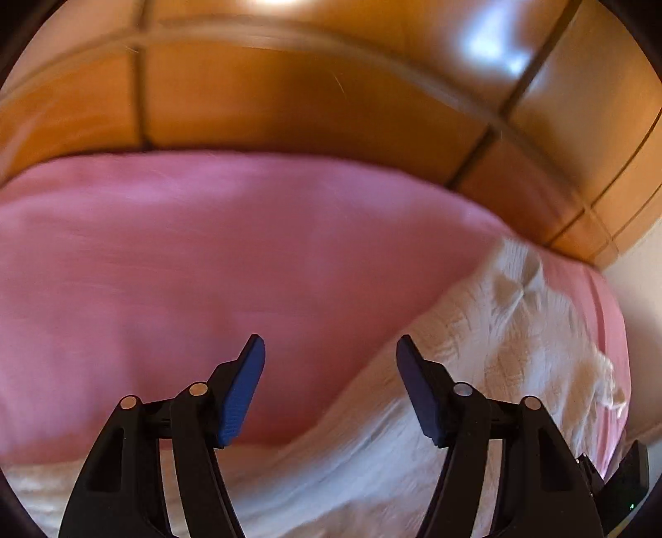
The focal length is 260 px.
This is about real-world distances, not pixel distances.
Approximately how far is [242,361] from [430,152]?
301mm

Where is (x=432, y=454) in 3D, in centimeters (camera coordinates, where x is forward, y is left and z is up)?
(11.7, -6.2, -11.0)

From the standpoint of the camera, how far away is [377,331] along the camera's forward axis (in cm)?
15.1

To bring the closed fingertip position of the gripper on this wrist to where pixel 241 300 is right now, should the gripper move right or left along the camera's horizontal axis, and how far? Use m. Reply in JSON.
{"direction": "left", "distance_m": 0.049}

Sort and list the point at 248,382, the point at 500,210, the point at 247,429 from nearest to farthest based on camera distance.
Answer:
the point at 248,382
the point at 247,429
the point at 500,210

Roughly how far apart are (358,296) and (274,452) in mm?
105

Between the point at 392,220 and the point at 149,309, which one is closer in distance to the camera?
the point at 149,309

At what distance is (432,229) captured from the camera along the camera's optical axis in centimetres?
23.1

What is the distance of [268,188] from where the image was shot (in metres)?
0.189

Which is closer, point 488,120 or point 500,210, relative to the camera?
point 488,120

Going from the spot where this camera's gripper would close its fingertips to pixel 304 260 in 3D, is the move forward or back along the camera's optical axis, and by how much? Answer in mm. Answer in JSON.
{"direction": "forward", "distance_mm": 33}

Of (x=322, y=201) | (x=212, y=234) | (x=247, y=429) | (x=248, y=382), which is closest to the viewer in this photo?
(x=248, y=382)

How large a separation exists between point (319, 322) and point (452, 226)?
18.9 centimetres

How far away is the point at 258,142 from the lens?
24.5 cm

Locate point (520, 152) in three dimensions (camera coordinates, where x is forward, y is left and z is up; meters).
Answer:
(0.257, -0.271, 0.173)

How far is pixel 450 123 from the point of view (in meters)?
0.235

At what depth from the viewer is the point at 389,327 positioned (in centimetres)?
15.5

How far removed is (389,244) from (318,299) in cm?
8.0

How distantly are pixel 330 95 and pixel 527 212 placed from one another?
0.390 metres

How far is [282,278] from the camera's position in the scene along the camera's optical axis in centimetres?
15.1

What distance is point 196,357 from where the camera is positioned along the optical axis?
110 millimetres

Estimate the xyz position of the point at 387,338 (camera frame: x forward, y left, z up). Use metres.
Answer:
(0.151, -0.035, -0.040)

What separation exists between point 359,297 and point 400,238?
0.075m

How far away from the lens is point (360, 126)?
24.2 cm

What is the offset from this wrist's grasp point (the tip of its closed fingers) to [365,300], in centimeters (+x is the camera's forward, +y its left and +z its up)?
(3.0, -2.2, 1.8)

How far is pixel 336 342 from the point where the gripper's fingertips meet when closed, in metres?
0.010
